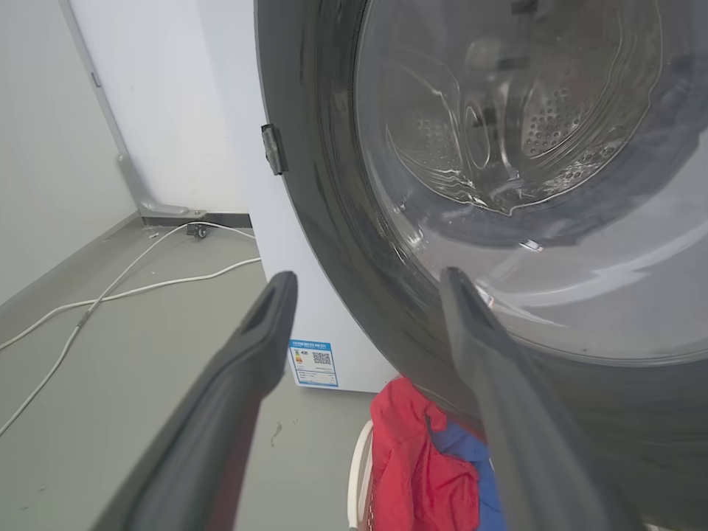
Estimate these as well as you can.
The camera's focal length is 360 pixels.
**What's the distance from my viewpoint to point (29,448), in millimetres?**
It's about 633 mm away.

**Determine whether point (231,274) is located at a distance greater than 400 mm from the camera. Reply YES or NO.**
YES

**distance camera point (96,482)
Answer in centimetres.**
57.4 cm, roughly.

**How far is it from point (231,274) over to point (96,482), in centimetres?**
52.6 cm or so.

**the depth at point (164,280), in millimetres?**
1003 mm or so.

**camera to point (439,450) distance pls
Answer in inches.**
Its depth is about 16.9 in.

